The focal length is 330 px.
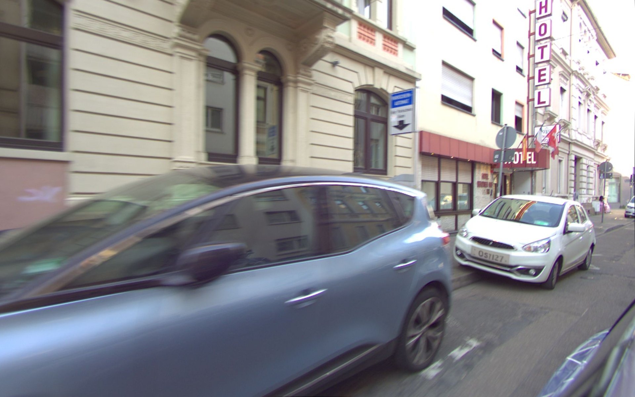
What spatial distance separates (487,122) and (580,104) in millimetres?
13212

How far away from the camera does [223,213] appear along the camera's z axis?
125 inches

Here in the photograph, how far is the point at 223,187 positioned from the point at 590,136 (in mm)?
29288

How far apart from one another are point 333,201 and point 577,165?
26.7 meters

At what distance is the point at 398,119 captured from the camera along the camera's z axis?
228 inches

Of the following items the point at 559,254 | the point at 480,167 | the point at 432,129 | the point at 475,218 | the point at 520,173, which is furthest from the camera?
the point at 520,173

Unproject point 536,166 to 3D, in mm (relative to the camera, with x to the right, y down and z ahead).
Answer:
(9316, -1117, 13710)

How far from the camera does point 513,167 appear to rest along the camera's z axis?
14208mm

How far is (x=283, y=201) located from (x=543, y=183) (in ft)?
62.7

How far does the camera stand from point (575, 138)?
20104 millimetres

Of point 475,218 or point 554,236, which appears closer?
point 554,236

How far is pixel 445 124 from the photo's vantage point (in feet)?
34.6

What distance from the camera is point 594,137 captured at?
23.6 meters

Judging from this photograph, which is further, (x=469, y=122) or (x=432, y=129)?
(x=469, y=122)

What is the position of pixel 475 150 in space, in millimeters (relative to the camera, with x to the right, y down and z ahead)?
(5608, -1472, 11328)

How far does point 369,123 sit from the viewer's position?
8468 millimetres

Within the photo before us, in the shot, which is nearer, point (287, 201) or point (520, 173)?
point (287, 201)

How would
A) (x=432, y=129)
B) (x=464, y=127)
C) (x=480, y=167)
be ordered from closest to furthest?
(x=432, y=129)
(x=464, y=127)
(x=480, y=167)

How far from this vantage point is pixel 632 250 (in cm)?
934

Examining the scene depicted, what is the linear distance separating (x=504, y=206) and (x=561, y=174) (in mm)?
15247

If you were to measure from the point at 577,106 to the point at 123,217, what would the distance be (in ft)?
86.1

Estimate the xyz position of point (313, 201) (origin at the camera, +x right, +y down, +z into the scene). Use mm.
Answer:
(-2, 42, 2071)

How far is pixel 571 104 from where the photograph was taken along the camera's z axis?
2008cm
